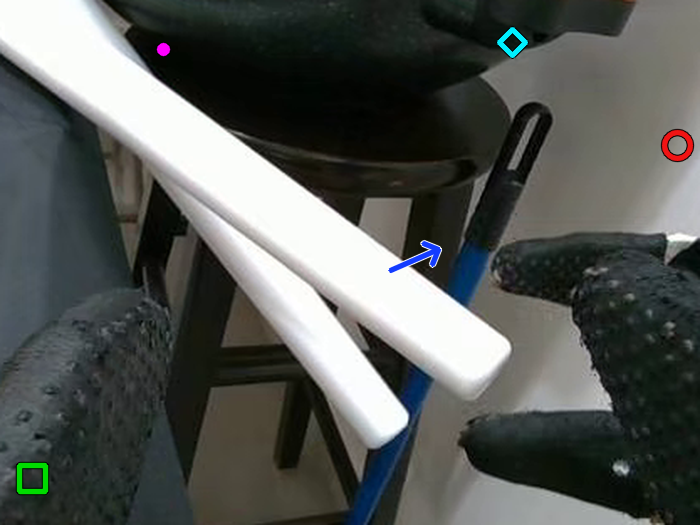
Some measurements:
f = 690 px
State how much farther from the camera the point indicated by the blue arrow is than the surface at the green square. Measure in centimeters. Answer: 46.2 cm
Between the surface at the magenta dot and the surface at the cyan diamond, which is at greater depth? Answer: the surface at the magenta dot
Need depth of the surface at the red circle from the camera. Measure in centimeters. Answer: 50.5 cm
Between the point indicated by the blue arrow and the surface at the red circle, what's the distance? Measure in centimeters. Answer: 19.2 cm
